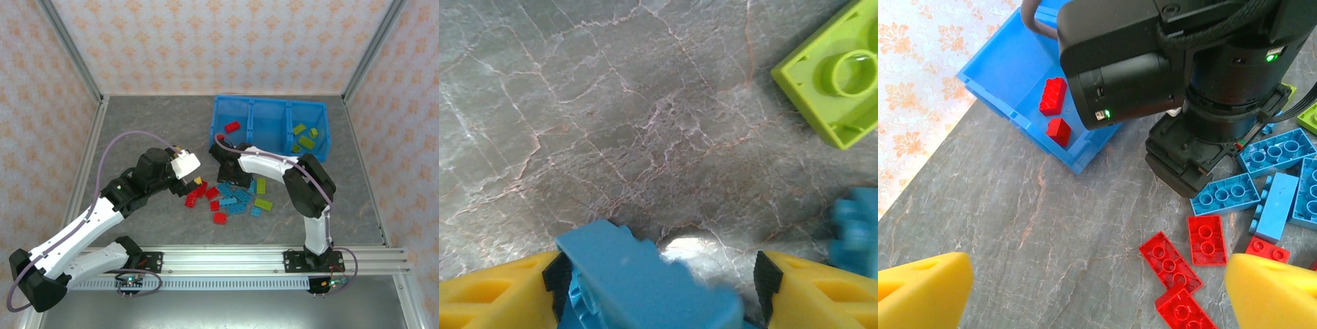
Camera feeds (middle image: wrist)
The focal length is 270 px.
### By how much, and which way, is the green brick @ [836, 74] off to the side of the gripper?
0.050m right

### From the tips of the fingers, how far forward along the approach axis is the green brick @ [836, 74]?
0.011m

